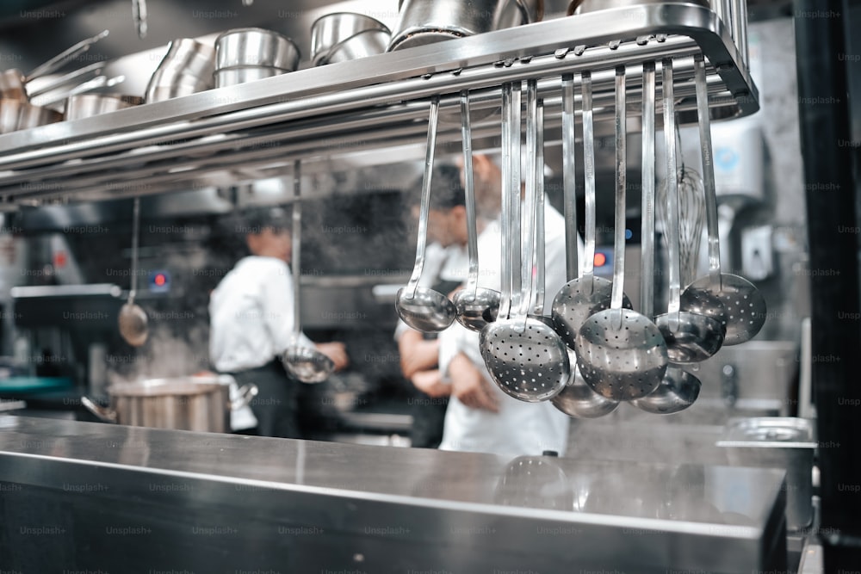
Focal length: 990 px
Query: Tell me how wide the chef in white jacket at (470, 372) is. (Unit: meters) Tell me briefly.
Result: Just about 0.39 m.
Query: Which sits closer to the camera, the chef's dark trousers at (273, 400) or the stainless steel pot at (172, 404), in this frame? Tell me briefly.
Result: The stainless steel pot, it seems.
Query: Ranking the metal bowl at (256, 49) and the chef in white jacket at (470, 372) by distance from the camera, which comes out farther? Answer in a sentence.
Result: That would be the chef in white jacket.
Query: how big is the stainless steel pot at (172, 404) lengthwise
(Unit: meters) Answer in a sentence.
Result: That's around 0.45 m.
